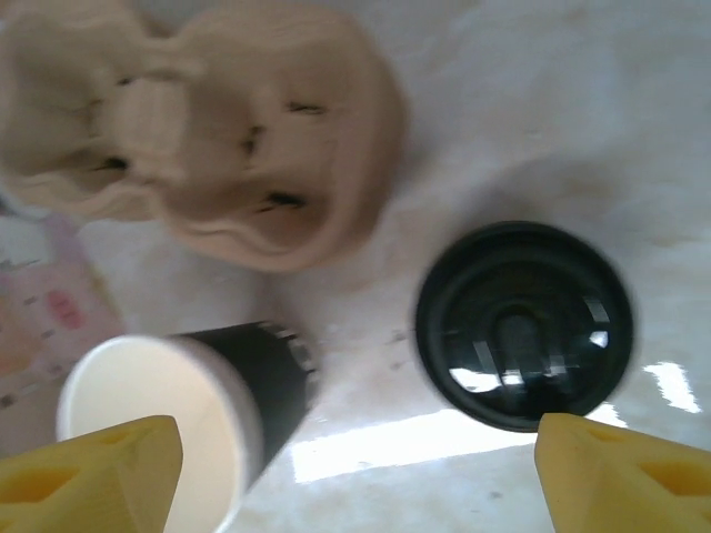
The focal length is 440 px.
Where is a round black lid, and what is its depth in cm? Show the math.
Location: (522, 322)
Edges: (421, 357), (625, 292)
Size in pixels = √((625 - 421)² + (357 - 292)²) = 214 px
Actual size ≈ 8.4 cm
Distance = focal length × actual size / size in pixels = 440 × 8.4 / 214 = 17.3 cm
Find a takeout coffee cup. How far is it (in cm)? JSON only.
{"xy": [200, 411], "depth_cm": 16.3}
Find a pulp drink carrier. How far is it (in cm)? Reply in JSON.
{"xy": [222, 144], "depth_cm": 20.8}
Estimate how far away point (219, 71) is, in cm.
19.7
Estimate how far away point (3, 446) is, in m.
0.207
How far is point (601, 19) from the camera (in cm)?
20.5
